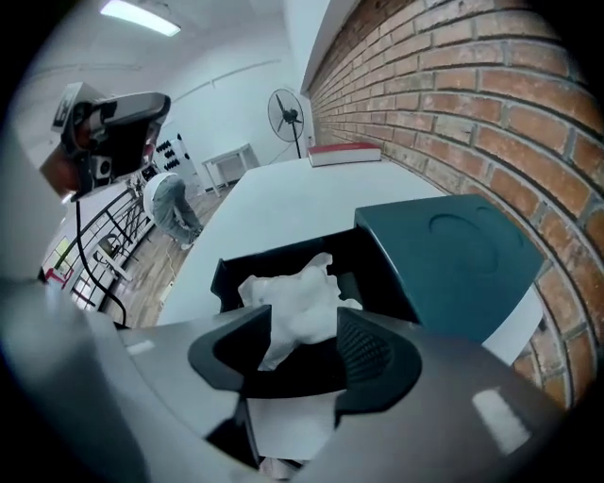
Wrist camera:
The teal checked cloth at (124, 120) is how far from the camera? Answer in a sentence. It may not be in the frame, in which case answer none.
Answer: none
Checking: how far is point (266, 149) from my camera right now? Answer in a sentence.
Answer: Point (266, 149) has a depth from the camera of 242.3 centimeters.
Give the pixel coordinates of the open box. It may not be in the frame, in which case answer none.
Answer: (226, 274)
